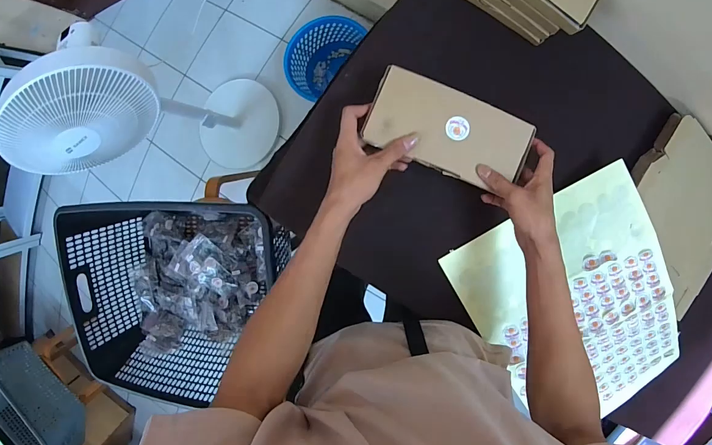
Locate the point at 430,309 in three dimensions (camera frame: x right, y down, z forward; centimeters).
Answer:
(11.3, 13.4, 56.4)

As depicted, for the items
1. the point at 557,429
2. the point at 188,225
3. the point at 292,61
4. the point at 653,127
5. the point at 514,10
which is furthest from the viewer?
the point at 292,61

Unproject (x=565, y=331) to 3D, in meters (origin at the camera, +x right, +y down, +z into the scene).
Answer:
(0.228, 0.123, 0.356)

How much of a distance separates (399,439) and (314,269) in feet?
0.674

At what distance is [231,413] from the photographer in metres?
0.291

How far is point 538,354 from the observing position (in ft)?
1.209

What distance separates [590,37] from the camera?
1.482 feet

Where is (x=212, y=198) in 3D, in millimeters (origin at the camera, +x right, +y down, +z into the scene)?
(-378, -61, 937)

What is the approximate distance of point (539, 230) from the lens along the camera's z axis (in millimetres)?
388

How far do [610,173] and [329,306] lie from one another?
0.819m

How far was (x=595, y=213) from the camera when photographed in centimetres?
47.9

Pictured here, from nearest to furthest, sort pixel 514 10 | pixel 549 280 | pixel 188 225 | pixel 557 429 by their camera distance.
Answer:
pixel 557 429 < pixel 549 280 < pixel 514 10 < pixel 188 225

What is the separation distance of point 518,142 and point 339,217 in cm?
24.4

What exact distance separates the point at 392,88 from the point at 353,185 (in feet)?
0.433

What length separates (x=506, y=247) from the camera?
0.536 meters

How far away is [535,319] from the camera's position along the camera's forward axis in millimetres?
387

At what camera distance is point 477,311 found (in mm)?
556

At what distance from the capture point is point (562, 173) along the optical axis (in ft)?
1.728

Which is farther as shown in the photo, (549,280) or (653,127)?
(653,127)

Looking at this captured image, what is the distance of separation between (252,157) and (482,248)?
1063 mm

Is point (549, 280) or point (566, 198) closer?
point (549, 280)

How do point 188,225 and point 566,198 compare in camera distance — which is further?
point 188,225

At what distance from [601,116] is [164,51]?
5.398ft
